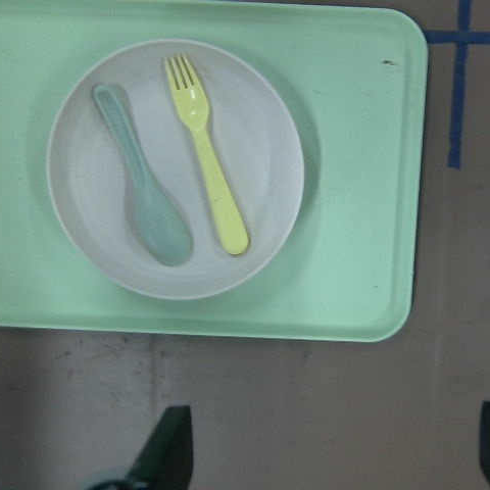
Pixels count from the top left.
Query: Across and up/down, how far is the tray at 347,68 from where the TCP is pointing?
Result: 2.5 cm to the right, then 17.7 cm up
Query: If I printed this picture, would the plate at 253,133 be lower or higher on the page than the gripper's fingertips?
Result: higher
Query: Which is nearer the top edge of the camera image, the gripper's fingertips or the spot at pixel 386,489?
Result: the gripper's fingertips
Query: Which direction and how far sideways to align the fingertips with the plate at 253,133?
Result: 5.0 cm to the left
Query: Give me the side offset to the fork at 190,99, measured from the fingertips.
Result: 9.9 cm to the left
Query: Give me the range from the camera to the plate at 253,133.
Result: 38.3 cm
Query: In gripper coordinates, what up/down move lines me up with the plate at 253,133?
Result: 12.6 cm up
